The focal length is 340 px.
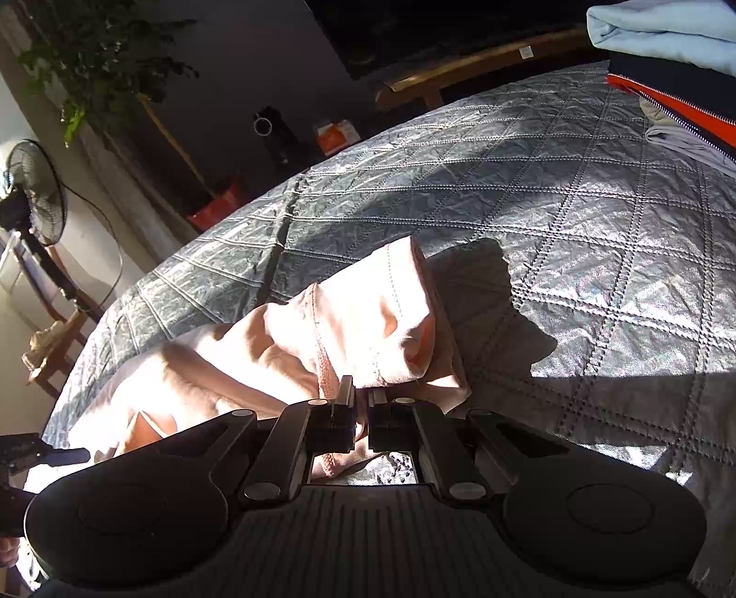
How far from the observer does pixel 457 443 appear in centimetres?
7.2

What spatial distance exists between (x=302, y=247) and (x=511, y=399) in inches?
9.72

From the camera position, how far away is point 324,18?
764 mm

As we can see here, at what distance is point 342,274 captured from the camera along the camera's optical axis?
0.19m

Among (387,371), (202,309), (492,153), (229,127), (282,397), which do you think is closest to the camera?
(387,371)

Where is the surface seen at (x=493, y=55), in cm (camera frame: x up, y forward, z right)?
(66.0, 72.9, 33.9)

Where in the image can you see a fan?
(34, 197)

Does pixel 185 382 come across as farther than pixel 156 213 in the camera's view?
No

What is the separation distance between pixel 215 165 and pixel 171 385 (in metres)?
1.06

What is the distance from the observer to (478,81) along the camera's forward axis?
0.79m

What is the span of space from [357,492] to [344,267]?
22.0 centimetres

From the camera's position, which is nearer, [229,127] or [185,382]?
[185,382]

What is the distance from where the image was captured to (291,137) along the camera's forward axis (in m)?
1.07

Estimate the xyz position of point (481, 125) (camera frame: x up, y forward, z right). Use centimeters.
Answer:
(19.9, 34.9, 13.0)

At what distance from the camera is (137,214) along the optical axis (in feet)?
3.43

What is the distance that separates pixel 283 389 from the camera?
16.2 centimetres

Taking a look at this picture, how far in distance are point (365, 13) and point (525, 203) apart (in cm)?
93.9

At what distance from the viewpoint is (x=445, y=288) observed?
0.648ft
